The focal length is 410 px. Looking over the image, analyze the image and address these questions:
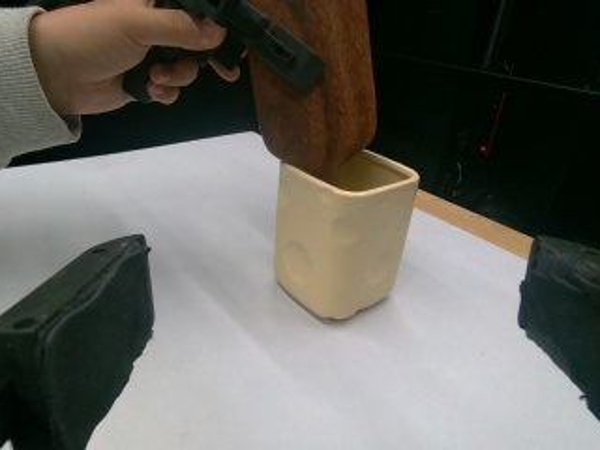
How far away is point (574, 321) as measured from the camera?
0.245 ft

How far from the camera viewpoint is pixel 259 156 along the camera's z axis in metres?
0.612

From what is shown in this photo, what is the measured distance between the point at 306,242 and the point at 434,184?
1.528 m

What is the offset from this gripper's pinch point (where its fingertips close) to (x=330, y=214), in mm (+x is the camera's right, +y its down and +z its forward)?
(11, -15, 150)

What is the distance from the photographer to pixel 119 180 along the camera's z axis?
0.495m

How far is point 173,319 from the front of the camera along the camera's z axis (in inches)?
11.77

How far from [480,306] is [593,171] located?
148.6 centimetres

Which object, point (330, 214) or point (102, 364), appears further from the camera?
point (330, 214)

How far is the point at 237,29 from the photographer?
239 millimetres

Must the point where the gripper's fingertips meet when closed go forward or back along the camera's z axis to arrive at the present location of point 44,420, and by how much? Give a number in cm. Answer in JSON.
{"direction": "back", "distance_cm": 5.4}

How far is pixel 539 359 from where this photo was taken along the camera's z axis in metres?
0.293

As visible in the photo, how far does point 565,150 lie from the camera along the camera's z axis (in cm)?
144.5

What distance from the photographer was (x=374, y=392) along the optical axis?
25.6 centimetres

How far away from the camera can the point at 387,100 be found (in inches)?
66.72

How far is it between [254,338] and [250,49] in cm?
19.5

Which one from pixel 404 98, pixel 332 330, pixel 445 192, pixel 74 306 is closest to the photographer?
pixel 74 306

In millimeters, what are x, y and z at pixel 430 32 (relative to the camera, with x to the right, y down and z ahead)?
(470, -692, 1462)

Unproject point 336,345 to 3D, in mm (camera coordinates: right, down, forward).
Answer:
(26, 86, 289)

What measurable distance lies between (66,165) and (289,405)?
444 mm

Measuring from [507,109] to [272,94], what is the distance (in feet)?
6.105

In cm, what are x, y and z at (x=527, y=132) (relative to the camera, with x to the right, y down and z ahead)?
(93.3, -38.0, 166.0)

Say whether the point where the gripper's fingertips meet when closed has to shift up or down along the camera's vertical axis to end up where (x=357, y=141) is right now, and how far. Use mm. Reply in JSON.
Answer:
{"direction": "up", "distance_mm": 67}

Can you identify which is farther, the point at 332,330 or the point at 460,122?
the point at 460,122

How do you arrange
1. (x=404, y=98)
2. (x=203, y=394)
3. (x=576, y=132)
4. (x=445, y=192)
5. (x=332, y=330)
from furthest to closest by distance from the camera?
(x=445, y=192)
(x=404, y=98)
(x=576, y=132)
(x=332, y=330)
(x=203, y=394)

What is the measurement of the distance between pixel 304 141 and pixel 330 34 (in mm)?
67

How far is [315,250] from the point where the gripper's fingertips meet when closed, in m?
0.170
